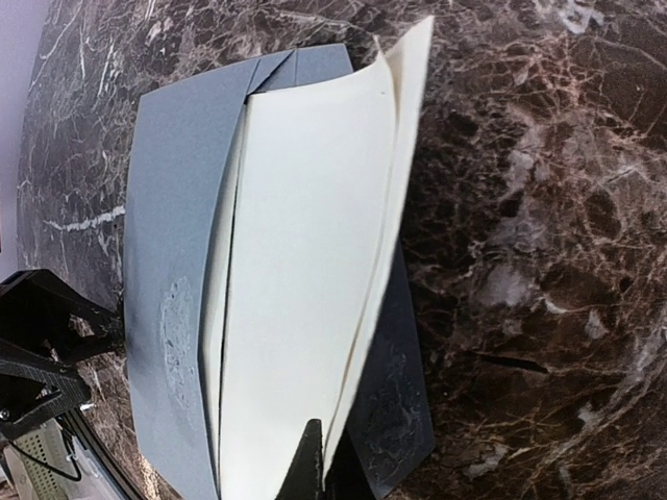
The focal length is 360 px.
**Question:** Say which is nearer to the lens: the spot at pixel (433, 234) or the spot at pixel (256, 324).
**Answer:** the spot at pixel (433, 234)

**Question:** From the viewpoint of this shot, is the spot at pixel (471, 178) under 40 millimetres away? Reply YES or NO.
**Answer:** NO

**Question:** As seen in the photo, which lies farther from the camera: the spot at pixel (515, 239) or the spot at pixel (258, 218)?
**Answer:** the spot at pixel (258, 218)

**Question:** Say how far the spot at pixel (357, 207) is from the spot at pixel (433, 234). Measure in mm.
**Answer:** 20 millimetres

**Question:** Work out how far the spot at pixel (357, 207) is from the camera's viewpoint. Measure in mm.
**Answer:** 90 millimetres

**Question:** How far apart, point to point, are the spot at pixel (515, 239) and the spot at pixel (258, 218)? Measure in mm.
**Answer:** 74 millimetres

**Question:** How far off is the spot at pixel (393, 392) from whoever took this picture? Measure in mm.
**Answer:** 90 millimetres

